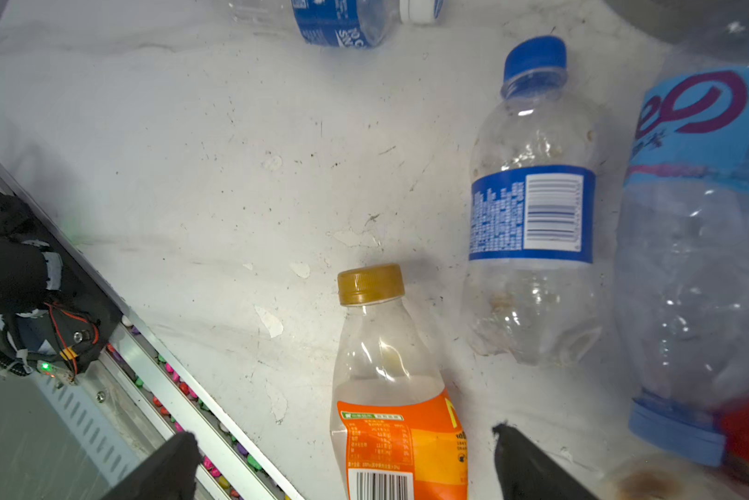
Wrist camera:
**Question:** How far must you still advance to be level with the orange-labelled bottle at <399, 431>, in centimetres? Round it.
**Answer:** 6 cm.

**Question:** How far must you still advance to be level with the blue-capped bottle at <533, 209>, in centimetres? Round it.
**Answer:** 8 cm.

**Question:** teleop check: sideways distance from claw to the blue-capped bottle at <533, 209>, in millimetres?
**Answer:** 92 mm to the right.

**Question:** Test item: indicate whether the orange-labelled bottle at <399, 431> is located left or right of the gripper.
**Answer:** Right.

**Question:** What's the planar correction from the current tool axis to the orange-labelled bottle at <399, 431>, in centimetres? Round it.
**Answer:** 4 cm to the right, then 8 cm down.

